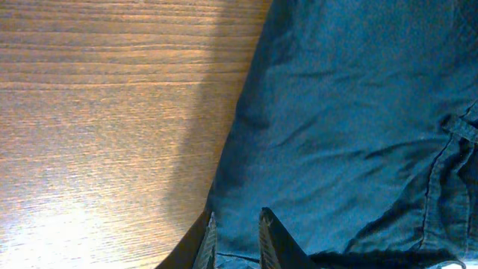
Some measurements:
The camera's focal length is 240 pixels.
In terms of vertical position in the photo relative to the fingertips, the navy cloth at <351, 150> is further up.
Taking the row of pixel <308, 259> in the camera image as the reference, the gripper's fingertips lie above it.
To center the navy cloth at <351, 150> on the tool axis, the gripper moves 4 in to the right and 1 in down.
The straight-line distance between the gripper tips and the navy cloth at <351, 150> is 6 in.
